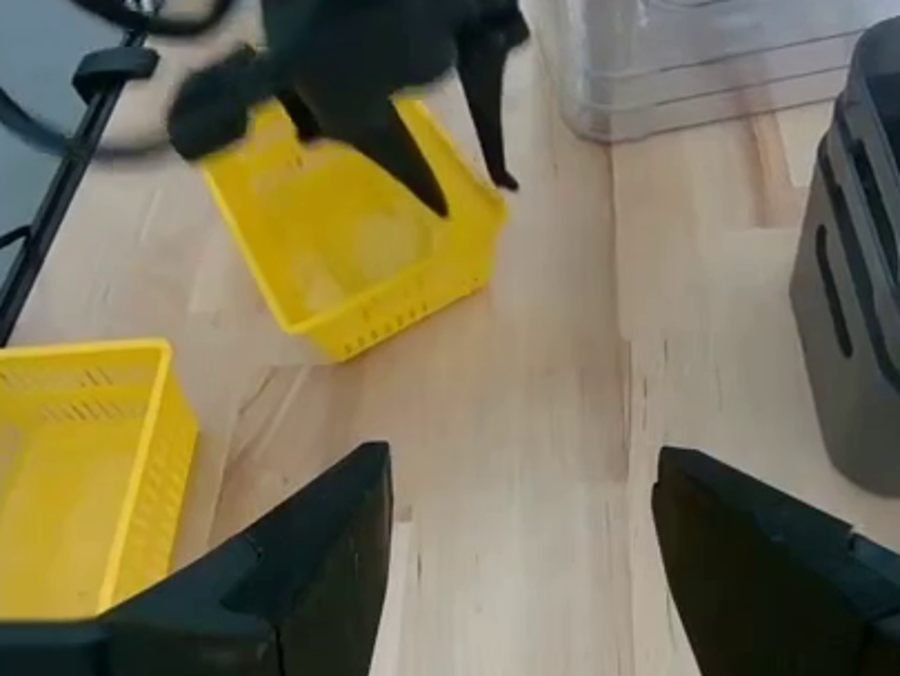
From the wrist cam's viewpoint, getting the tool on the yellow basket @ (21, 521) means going down.
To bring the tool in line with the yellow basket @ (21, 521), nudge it left.
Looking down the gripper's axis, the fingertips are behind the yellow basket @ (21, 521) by 18.5 centimeters.
